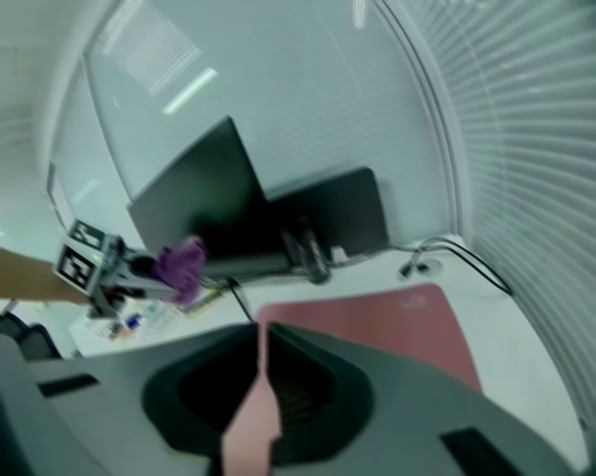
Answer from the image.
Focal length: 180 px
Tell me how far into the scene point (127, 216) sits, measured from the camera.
0.753m
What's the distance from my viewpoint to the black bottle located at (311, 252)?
0.467m
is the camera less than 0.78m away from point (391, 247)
yes
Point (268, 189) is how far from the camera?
0.558m
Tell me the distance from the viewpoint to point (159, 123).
0.515m
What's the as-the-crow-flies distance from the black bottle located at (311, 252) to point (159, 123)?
0.733m
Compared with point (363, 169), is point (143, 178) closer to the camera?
no
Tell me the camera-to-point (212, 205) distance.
0.401m
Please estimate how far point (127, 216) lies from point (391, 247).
1.218m
